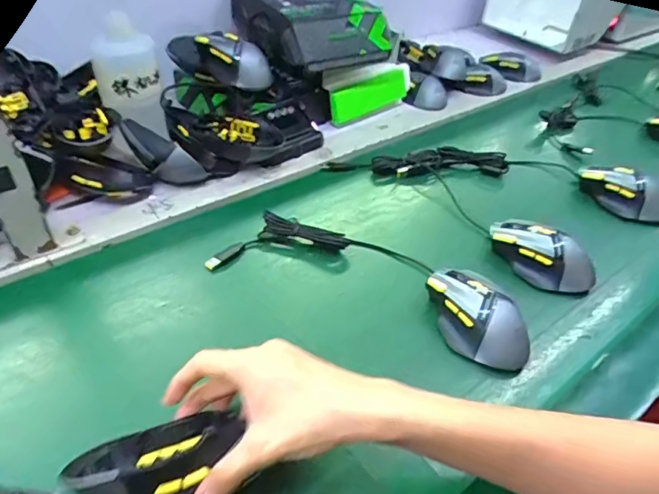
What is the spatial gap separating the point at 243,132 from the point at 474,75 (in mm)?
434

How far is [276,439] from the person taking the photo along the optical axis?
307mm

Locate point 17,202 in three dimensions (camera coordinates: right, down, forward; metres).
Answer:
(-0.286, -0.040, 0.453)

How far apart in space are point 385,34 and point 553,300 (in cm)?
44.4

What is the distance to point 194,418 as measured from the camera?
373 mm

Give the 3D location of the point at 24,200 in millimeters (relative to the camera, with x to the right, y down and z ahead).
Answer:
(-281, -43, 455)

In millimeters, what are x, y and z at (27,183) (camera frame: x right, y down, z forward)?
(-275, -58, 452)

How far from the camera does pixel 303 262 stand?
1.776 feet

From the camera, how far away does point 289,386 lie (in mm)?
312

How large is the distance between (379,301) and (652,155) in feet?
1.94

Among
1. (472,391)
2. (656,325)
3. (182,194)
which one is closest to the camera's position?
(472,391)

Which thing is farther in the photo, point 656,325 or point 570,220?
point 570,220

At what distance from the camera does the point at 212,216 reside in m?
0.59

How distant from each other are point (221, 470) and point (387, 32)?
62.8cm

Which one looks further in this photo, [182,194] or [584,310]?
[182,194]

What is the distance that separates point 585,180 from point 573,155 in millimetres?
100

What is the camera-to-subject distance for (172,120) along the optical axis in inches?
24.35

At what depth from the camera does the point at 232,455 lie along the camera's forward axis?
31.5 cm

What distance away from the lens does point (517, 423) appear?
12.53 inches

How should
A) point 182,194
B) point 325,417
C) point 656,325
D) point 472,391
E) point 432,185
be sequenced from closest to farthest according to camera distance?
point 325,417 < point 472,391 < point 656,325 < point 182,194 < point 432,185

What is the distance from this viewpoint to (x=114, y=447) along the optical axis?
347 millimetres

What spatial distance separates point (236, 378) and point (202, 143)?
0.37m

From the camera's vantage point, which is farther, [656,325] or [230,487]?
[656,325]
